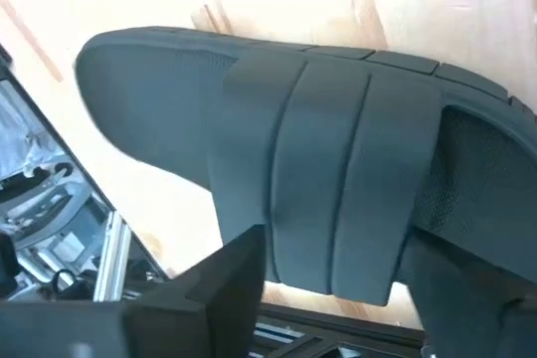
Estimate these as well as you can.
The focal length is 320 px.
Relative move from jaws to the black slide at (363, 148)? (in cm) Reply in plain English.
Approximately 0.6 centimeters right, 3.2 centimeters up and 0.7 centimeters back.

